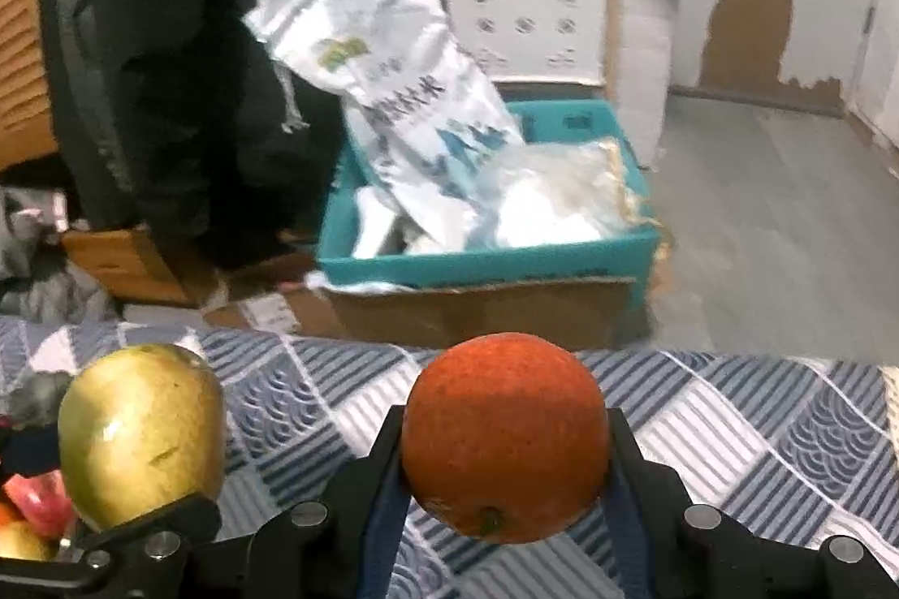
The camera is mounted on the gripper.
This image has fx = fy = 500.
The width of the round orange is 0.04 meters.
The round orange lies at roughly 0.09 meters from the camera.
